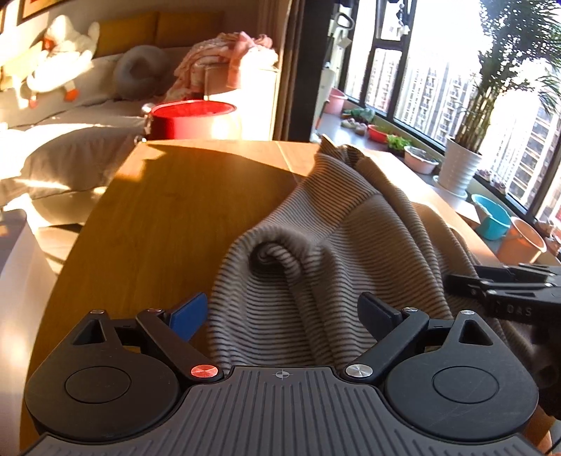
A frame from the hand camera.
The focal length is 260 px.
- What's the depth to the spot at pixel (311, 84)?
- 125.6 cm
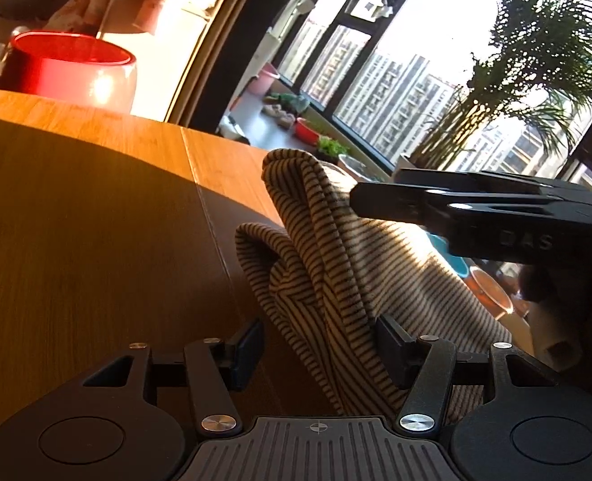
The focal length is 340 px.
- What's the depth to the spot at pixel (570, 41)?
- 110.8 cm
